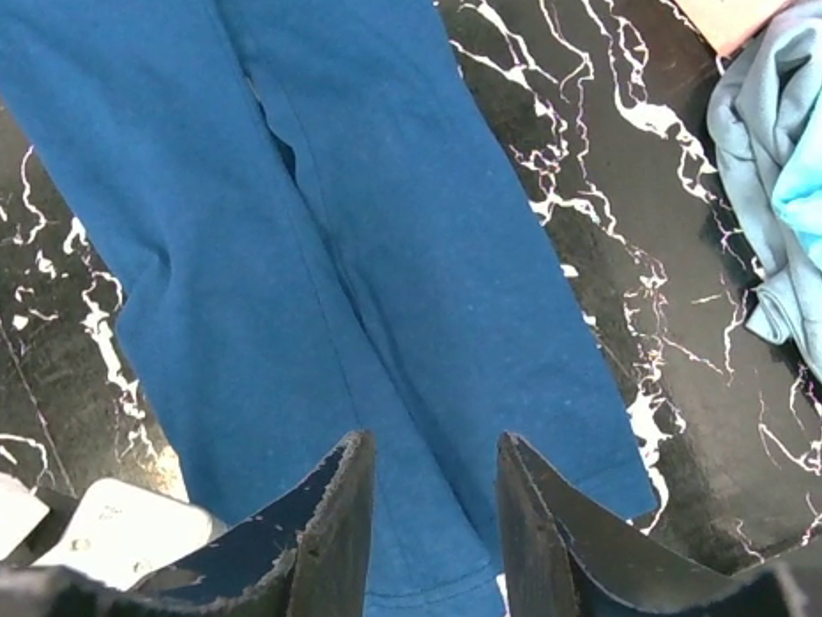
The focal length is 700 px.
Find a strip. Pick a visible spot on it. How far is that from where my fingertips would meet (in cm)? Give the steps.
Where the fingertips would meet: at (431, 451), depth ≈ 14.9 cm
Strip: at (310, 246), depth ≈ 32.1 cm
Forward = object depth - fingertip depth = 32.1 - 14.9 = 17.2 cm
Right of the fingertips ≈ -5.8 cm
Down from the fingertips ≈ -7.2 cm
Straight-line distance = sqrt(forward^2 + right^2 + down^2) = sqrt(17.2^2 + (-5.8)^2 + (-7.2)^2) = 19.5 cm
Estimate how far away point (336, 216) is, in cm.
32.7
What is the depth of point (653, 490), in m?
0.351
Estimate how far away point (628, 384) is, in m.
0.348
